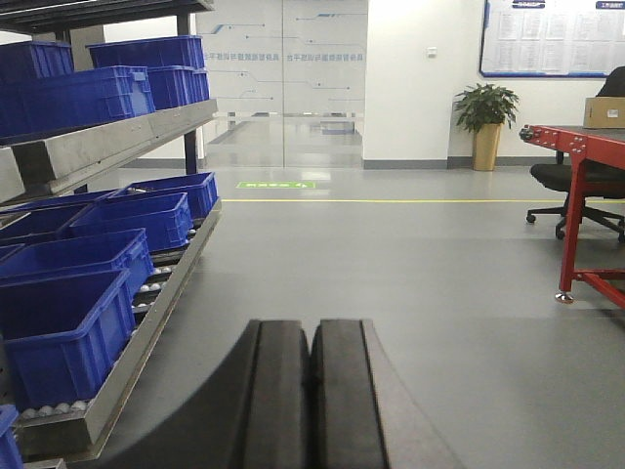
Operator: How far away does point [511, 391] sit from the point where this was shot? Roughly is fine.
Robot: 161 centimeters
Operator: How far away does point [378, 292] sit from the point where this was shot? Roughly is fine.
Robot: 235 centimeters
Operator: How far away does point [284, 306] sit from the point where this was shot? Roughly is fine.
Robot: 221 centimeters
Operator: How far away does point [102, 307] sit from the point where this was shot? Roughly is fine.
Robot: 109 centimeters
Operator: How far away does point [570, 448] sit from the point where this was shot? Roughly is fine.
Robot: 135 centimeters
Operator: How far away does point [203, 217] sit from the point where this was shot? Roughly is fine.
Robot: 236 centimeters
